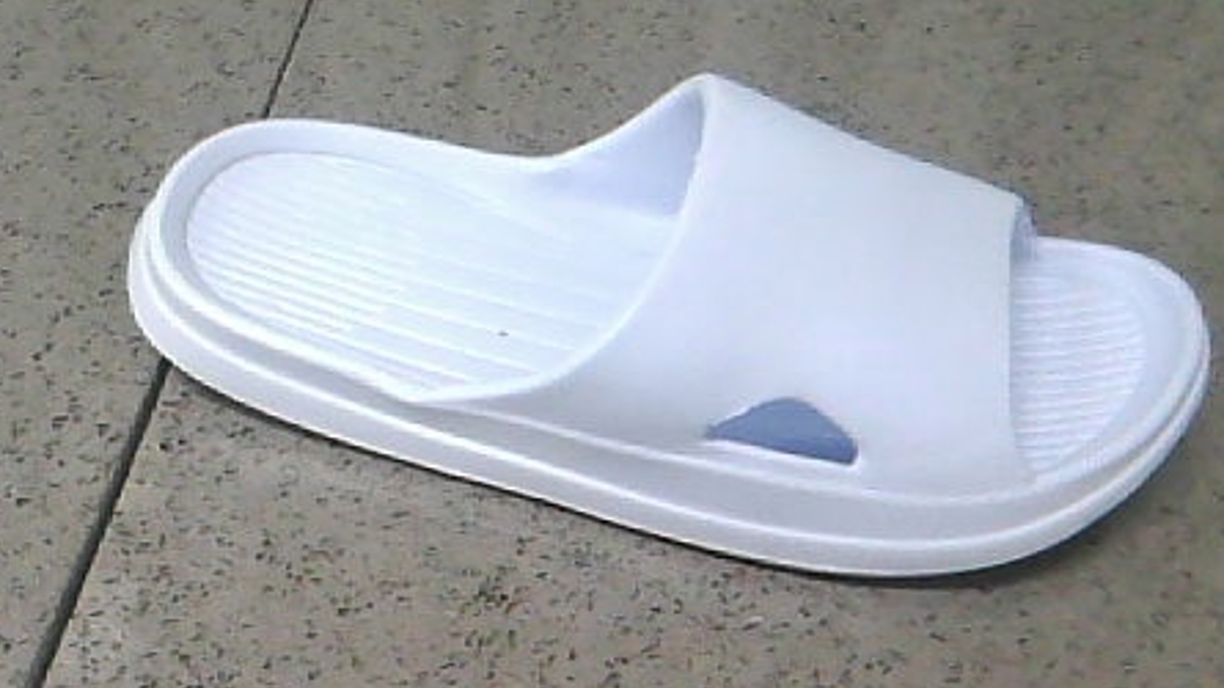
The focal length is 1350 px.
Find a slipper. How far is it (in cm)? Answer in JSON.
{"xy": [735, 328], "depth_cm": 27.2}
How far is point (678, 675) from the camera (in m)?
0.28
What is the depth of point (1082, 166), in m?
0.39
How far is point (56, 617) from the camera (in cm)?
27.7
